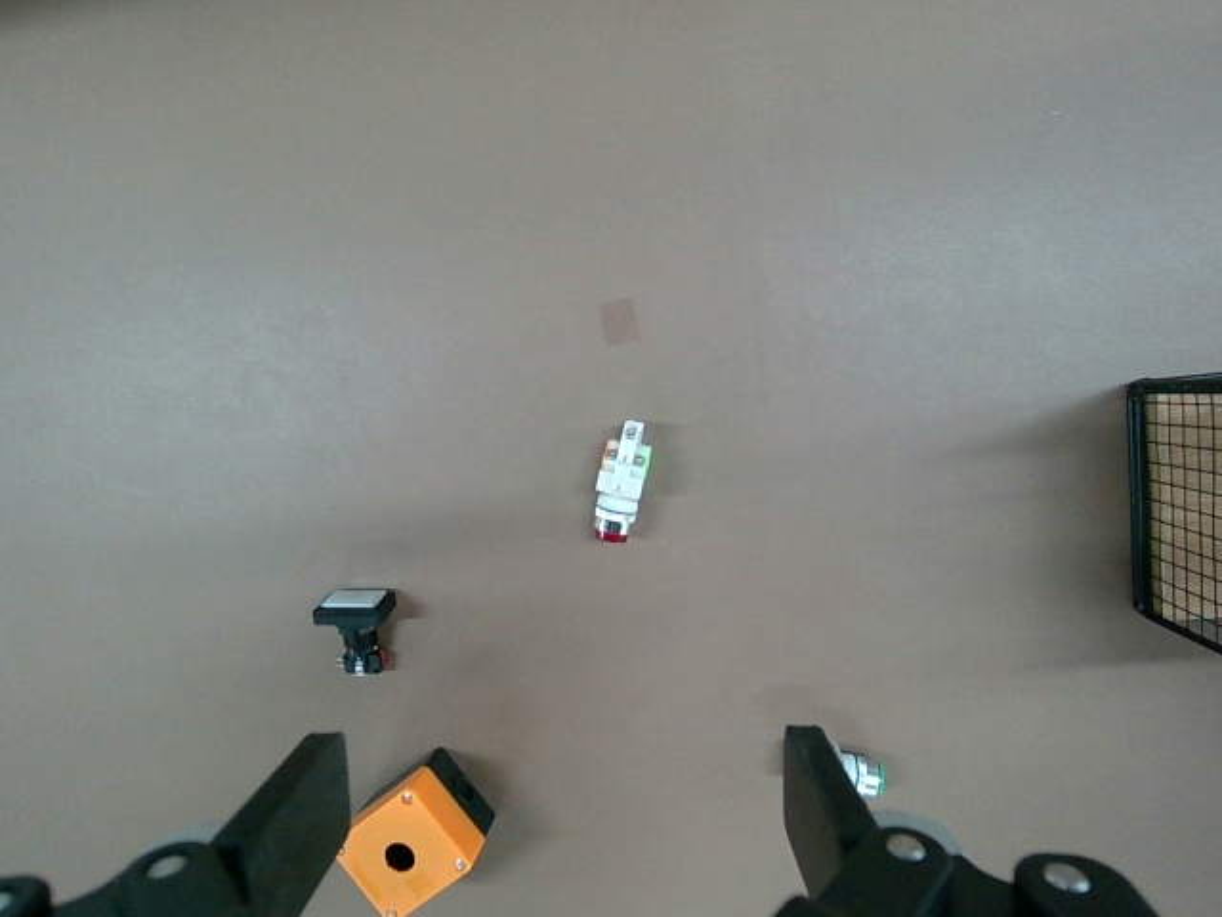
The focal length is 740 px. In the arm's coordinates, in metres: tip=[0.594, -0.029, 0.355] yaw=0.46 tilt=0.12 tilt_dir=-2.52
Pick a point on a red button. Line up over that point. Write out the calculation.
Red button: at (621, 488)
Where the gripper would land: (663, 498)
Error right in the picture: about -0.025 m
Error up in the picture: about 0.012 m
Picture right, in the arm's axes = (cos(yaw), sin(yaw)) = (cos(0.46), sin(0.46)) = (0.896, 0.444)
Picture up, in the arm's axes = (-sin(yaw), cos(yaw)) = (-0.444, 0.896)
Move = error right * picture right + error up * picture up = -0.025 * (0.896, 0.444) + 0.012 * (-0.444, 0.896) = (-0.028, 0.000) m
Target = tip + move = (0.594, -0.029) + (-0.028, 0.000) = (0.566, -0.029) m
Length of the move = sqrt((-0.028)^2 + 0.000^2) = 0.028 m
Lined up already (within 0.02 m)? 0.028 >= 0.02, so no
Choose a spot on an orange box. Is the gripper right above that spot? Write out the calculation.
Orange box: at (405, 841)
Where the gripper would land: (663, 498)
Error right in the picture: about -0.175 m
Error up in the picture: about -0.228 m
Picture right, in the arm's axes = (cos(yaw), sin(yaw)) = (cos(0.46), sin(0.46)) = (0.896, 0.444)
Picture up, in the arm's axes = (-sin(yaw), cos(yaw)) = (-0.444, 0.896)
Move = error right * picture right + error up * picture up = -0.175 * (0.896, 0.444) + (-0.228) * (-0.444, 0.896) = (-0.056, -0.282) m
Target = tip + move = (0.594, -0.029) + (-0.056, -0.282) = (0.538, -0.311) m
Length of the move = sqrt((-0.056)^2 + (-0.282)^2) = 0.288 m
Lined up (within 0.02 m)? 0.288 >= 0.02, so no
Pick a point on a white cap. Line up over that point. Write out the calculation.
White cap: at (358, 619)
Where the gripper would land: (663, 498)
Error right in the picture: about -0.216 m
Error up in the picture: about -0.082 m
Picture right, in the arm's axes = (cos(yaw), sin(yaw)) = (cos(0.46), sin(0.46)) = (0.896, 0.444)
Picture up, in the arm's axes = (-sin(yaw), cos(yaw)) = (-0.444, 0.896)
Move = error right * picture right + error up * picture up = -0.216 * (0.896, 0.444) + (-0.082) * (-0.444, 0.896) = (-0.157, -0.169) m
Target = tip + move = (0.594, -0.029) + (-0.157, -0.169) = (0.437, -0.198) m
Length of the move = sqrt((-0.157)^2 + (-0.169)^2) = 0.231 m
Lined up already (within 0.02 m)? 0.231 >= 0.02, so no
